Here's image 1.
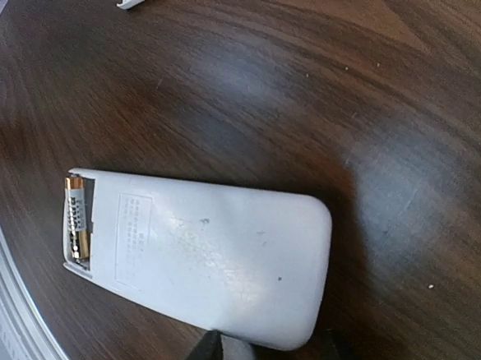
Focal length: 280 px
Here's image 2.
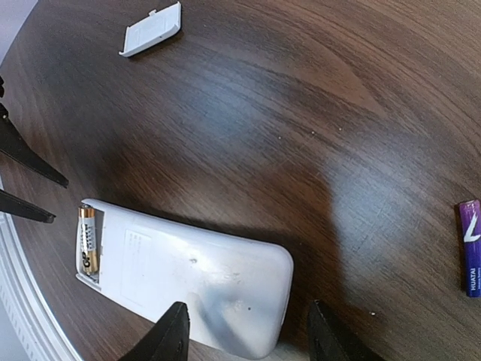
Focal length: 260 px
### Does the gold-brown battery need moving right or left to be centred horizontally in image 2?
right

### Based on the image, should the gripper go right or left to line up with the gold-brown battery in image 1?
left

